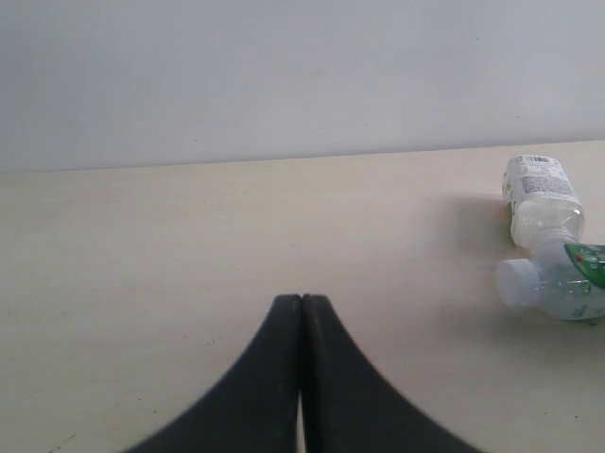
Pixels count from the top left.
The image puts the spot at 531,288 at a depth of 0.386 m.
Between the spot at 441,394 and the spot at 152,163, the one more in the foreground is the spot at 441,394.
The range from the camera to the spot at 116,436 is 0.311 m.
